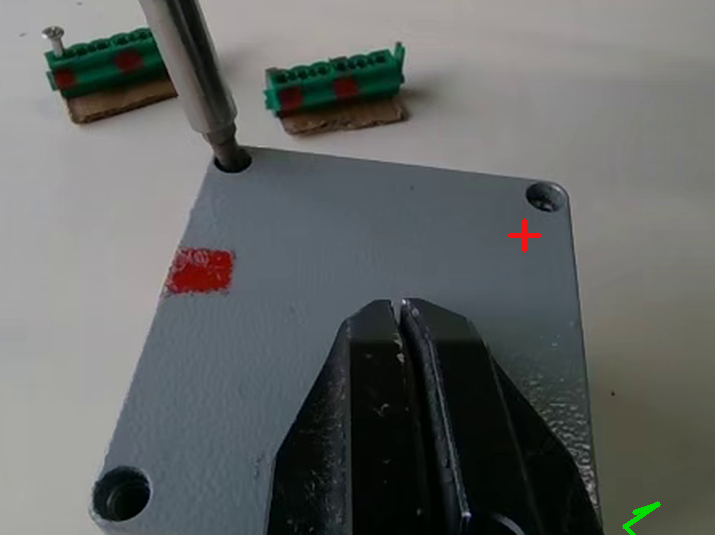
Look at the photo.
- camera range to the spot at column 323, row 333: 0.10 m
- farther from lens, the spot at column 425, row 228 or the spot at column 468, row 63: The spot at column 468, row 63
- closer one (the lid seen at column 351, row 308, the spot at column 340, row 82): The lid seen at column 351, row 308
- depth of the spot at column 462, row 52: 0.24 m
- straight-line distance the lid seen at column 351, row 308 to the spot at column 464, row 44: 0.17 m
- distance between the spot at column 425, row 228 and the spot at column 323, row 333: 0.03 m
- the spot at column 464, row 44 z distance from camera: 0.24 m
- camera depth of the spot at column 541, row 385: 0.10 m
